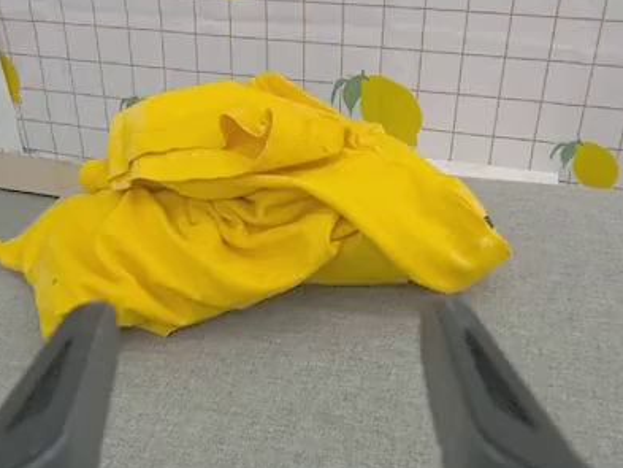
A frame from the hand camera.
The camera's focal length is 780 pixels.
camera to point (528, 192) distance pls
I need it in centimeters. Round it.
49 cm
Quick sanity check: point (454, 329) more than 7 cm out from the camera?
yep
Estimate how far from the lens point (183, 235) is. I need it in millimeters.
338 mm
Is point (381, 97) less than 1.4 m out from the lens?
yep
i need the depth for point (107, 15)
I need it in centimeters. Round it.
103 cm
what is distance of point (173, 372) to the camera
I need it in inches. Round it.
13 in
